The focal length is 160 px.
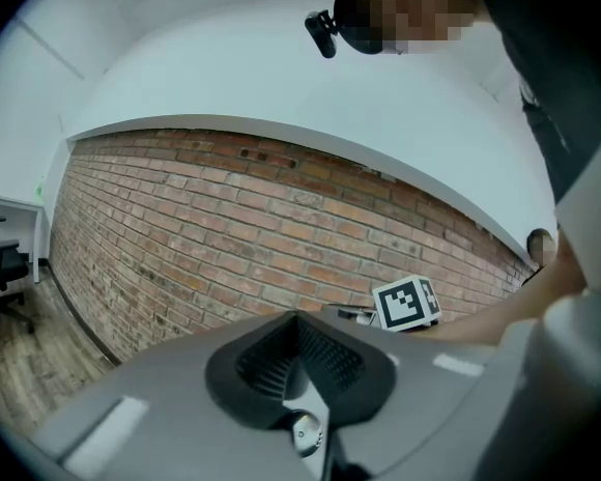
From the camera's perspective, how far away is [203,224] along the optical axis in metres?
0.51

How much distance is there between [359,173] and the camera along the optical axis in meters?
0.53

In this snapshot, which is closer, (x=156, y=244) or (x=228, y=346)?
(x=228, y=346)

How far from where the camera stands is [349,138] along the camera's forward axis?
0.39m

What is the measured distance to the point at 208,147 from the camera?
0.52 m

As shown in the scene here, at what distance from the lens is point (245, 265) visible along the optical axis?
0.51m

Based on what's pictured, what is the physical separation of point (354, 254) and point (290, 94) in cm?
57.4

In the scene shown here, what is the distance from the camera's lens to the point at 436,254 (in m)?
0.53

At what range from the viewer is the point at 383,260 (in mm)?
520

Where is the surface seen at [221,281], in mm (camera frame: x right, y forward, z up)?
(-273, 499, -143)

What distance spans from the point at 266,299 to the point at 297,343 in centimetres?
43.2

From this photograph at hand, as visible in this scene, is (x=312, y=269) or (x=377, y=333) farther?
(x=312, y=269)

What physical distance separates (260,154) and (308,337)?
0.59 meters

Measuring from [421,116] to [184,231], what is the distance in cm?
98.3

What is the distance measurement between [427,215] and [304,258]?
528mm

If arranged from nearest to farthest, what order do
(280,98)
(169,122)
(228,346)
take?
(228,346) → (280,98) → (169,122)

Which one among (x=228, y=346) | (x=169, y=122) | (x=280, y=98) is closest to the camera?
(x=228, y=346)

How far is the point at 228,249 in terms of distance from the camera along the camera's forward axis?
50.6cm

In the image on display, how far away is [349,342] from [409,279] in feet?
0.57

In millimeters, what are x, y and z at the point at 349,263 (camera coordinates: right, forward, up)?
(166, 516, -79)

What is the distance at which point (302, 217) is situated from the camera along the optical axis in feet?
1.71

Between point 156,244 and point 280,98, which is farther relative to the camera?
point 156,244

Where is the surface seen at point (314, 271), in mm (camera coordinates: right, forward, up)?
(46, 511, -101)
